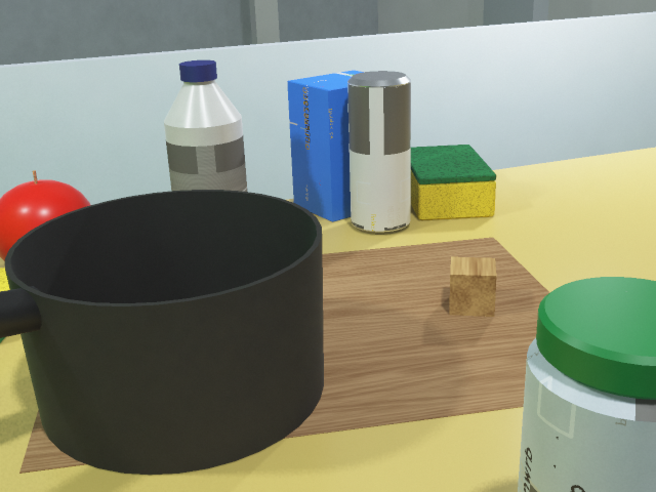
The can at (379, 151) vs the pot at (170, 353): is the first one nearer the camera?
No.
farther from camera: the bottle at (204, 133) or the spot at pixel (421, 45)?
The spot at pixel (421, 45) is deeper.
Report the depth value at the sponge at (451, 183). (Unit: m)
It's 0.705 m away.
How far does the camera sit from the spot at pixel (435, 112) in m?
Roughly 1.082 m from the viewpoint.
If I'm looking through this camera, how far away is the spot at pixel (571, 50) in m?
Somewhere near 1.118 m.
